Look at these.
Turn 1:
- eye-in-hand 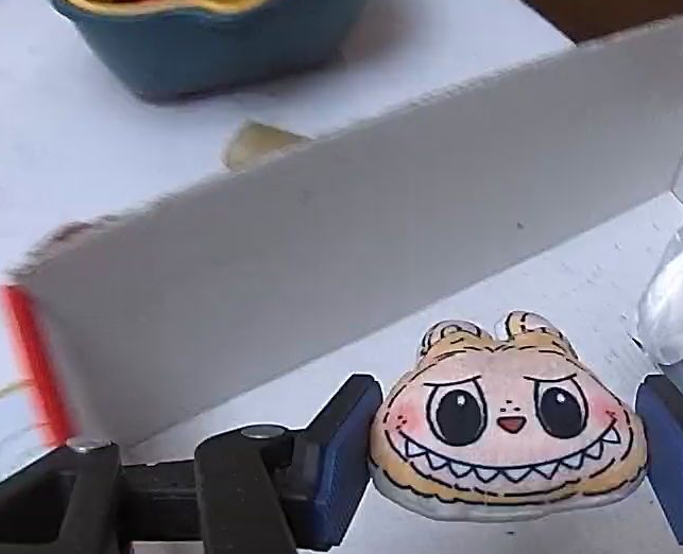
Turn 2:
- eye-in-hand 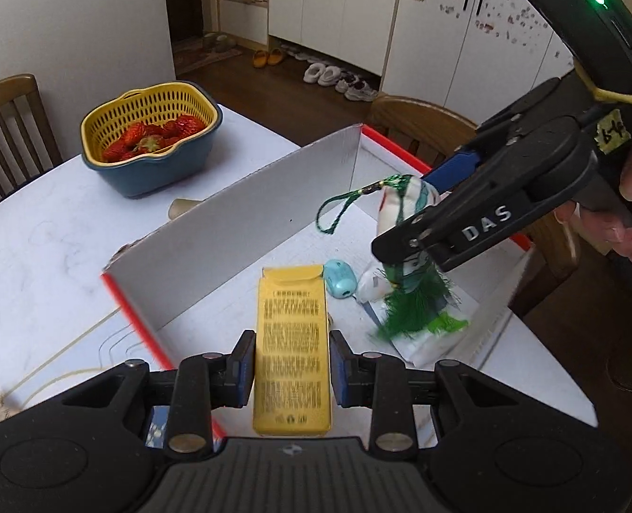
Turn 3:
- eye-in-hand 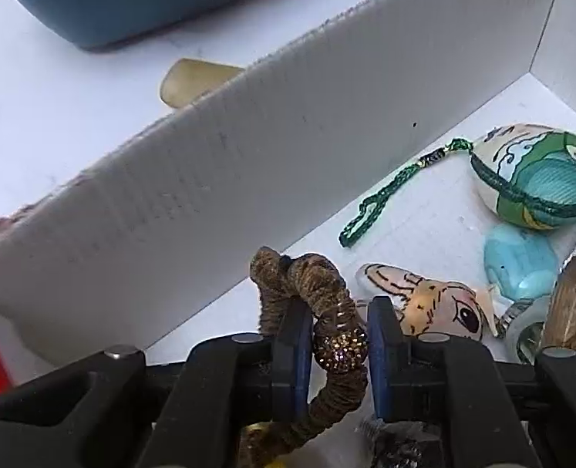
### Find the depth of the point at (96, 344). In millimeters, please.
213

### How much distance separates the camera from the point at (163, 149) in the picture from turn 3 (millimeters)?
163

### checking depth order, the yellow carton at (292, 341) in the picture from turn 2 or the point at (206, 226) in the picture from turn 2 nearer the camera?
yellow carton at (292, 341) in the picture from turn 2

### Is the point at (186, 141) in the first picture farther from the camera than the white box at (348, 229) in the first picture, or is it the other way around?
point at (186, 141) in the first picture

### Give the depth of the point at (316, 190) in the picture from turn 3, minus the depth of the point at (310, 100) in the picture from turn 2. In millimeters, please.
-1791

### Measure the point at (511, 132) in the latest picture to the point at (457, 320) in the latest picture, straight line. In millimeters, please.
84

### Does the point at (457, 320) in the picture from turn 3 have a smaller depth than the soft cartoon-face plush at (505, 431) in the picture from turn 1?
No

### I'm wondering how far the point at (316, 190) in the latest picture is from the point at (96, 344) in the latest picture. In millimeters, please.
108

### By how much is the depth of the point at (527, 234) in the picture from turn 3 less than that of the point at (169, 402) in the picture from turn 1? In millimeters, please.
56

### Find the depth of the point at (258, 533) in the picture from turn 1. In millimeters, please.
82

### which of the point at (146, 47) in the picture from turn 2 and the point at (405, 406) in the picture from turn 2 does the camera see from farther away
point at (146, 47) in the picture from turn 2

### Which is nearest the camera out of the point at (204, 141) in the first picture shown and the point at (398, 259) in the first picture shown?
point at (398, 259) in the first picture shown

